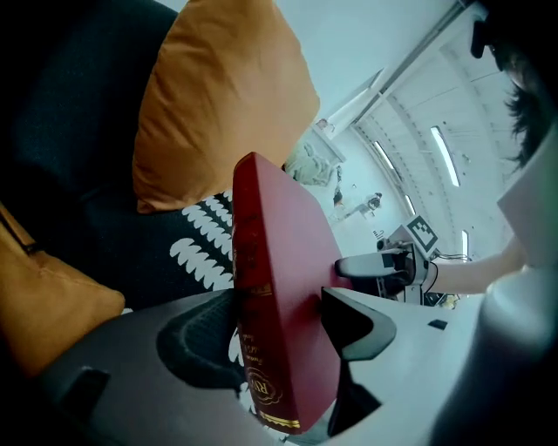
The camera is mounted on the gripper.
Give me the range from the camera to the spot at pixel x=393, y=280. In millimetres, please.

It's roughly 153 millimetres from the lens.

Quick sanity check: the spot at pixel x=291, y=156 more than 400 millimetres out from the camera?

yes

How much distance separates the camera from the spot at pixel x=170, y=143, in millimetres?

116 millimetres.

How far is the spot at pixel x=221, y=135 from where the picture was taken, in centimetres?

Approximately 15.9 centimetres.

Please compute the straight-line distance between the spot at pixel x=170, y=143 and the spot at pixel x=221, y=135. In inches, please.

~2.8 inches

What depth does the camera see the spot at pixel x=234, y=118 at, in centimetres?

It's 14.9 centimetres away.

